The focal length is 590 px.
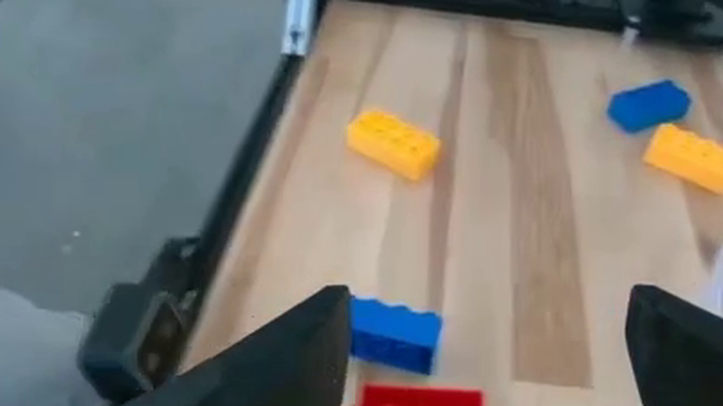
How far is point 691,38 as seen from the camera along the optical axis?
554 mm

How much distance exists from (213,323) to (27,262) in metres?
1.303

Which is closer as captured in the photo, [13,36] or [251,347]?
[251,347]

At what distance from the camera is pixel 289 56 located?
0.535m

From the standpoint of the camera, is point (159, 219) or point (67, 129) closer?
point (159, 219)

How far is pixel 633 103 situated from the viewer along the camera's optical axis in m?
0.469

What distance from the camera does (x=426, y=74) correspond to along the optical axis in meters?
0.520

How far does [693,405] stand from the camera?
3.03 inches

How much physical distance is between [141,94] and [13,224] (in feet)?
1.817

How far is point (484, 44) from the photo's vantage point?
1.825 feet

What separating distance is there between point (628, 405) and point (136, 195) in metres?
1.487

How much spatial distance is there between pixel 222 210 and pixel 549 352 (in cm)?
23.2

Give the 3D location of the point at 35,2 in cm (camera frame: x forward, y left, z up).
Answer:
(225.0, 116.2, 72.0)

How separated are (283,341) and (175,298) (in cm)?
27.2

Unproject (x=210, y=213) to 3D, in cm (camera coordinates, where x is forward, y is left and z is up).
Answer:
(40.8, 10.0, -0.7)

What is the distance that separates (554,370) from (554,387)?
1.0 cm

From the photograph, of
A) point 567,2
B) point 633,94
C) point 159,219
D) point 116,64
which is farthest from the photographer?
point 116,64

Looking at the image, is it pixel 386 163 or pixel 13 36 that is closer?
pixel 386 163

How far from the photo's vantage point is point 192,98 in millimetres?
1878

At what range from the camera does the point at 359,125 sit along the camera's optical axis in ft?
1.449

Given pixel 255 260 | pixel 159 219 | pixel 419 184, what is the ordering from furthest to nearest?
pixel 159 219 → pixel 419 184 → pixel 255 260

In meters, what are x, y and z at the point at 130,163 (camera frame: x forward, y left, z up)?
(1.682, 0.623, 0.108)

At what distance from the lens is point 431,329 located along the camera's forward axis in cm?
31.0
